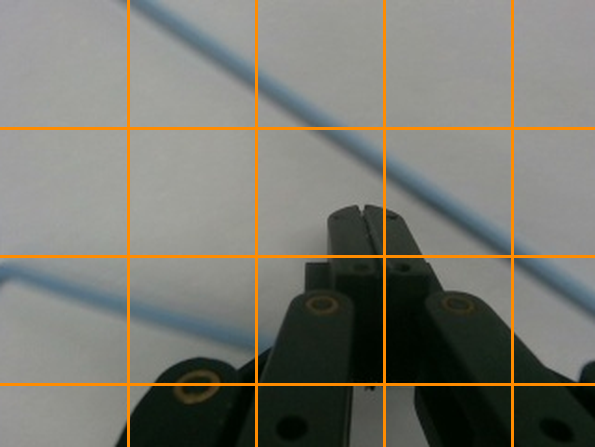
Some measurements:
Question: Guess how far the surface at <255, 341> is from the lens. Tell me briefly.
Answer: It's 0.124 meters away.

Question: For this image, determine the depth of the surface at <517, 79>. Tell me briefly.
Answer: Approximately 0.124 meters.

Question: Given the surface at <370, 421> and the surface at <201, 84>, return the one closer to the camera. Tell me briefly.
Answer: The surface at <370, 421> is closest.

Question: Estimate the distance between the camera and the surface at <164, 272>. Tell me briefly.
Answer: It's 0.133 meters away.

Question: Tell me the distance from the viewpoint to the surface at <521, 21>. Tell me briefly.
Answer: About 0.127 meters.

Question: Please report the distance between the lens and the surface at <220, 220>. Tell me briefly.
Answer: Around 0.133 meters.

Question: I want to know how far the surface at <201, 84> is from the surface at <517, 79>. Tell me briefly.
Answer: Best guess: 0.105 meters.

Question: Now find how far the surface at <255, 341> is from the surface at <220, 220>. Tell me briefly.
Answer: Estimated: 0.040 meters.

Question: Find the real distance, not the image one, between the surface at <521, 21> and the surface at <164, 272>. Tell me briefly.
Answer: Looks like 0.142 meters.

